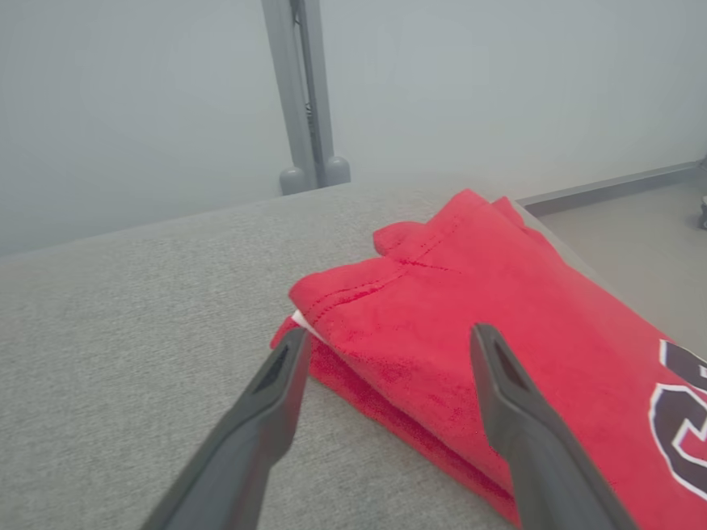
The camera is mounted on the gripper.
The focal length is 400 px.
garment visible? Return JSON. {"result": true}
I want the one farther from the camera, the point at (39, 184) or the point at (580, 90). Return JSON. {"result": "point at (580, 90)"}
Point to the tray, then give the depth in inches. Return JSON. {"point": null, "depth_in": null}
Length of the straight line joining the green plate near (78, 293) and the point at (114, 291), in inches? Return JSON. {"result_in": null}
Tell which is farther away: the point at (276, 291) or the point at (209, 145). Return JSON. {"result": "point at (209, 145)"}
